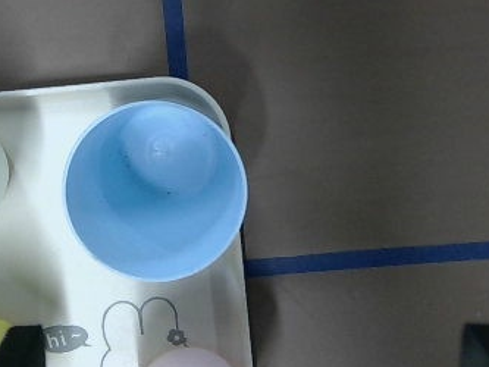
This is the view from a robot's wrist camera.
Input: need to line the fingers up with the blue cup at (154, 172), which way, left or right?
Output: Left
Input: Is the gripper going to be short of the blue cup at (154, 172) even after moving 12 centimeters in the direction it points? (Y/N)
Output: Y
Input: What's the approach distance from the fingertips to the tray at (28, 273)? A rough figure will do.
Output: 8 inches
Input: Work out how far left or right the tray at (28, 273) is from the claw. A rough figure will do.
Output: Left by 4 inches
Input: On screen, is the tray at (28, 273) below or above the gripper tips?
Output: Above
